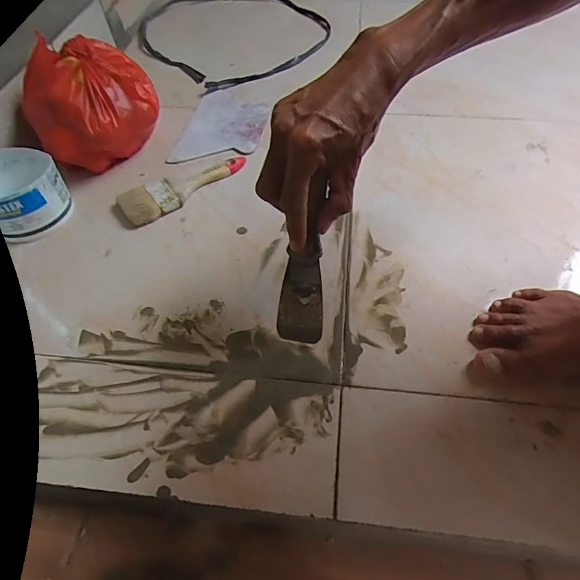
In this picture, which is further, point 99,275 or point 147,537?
point 99,275

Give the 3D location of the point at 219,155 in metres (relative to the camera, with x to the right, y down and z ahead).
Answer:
(-0.108, -0.205, 0.631)

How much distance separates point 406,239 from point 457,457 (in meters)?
0.268

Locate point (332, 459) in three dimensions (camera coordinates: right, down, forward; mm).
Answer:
(38, 152, 369)

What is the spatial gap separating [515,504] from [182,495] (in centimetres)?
27.9

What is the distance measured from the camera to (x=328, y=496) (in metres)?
0.351

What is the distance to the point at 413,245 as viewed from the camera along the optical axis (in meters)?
0.521

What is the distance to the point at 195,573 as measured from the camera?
1.165 ft

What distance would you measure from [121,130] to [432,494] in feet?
1.862

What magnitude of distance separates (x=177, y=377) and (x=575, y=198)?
1.854 feet

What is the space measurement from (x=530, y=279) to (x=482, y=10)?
296 millimetres

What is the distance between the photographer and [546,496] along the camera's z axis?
346mm

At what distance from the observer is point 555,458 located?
0.366 meters

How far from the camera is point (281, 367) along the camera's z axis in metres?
0.425

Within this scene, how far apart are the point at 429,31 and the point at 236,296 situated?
0.312 m

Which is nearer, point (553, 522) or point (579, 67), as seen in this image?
point (553, 522)

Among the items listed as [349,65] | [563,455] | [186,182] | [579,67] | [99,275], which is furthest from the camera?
[579,67]

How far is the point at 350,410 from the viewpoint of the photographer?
395 mm

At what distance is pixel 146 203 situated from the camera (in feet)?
1.808

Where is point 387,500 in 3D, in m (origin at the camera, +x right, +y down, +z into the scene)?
(0.082, 0.177, 0.348)

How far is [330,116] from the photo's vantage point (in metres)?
0.319

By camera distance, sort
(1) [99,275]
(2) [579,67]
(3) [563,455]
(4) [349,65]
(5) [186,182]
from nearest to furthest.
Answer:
(4) [349,65] < (3) [563,455] < (1) [99,275] < (5) [186,182] < (2) [579,67]

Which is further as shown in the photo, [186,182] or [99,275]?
[186,182]
